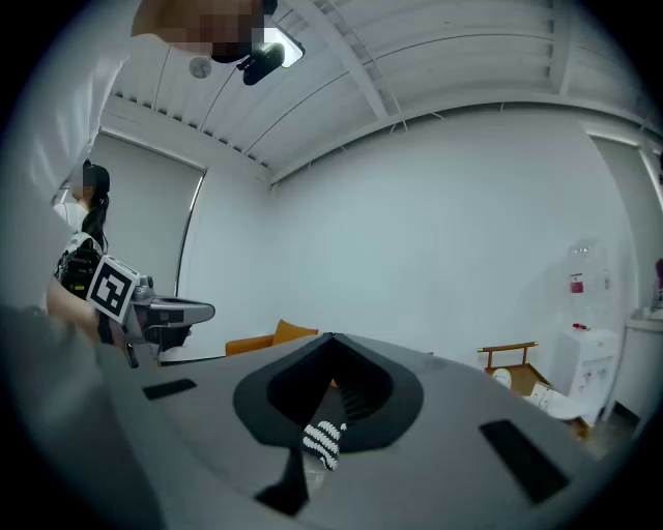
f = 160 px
Let me know whether the point at 263,263 is farther from the camera than 4 feet. (yes/no)
=> Yes.
What's the depth to the point at 199,242, in feet? Round it. Just the number.
=> 5
what is distance of the point at 397,170 to the camera
Use feet. Round it. Just the number.
=> 4
So how far is the point at 397,170 from the point at 316,323, in feet? Round it. Just the number.
=> 6
the camera and the point at 298,316 less than 3 feet apart? (yes/no)
=> No.
Could you work out the distance between the point at 199,242 and the point at 263,122, in feet? Round it. Just the number.
=> 6
Checking: how far is the point at 294,256 from my camera right now, in feet? Round it. Just the number.
=> 6
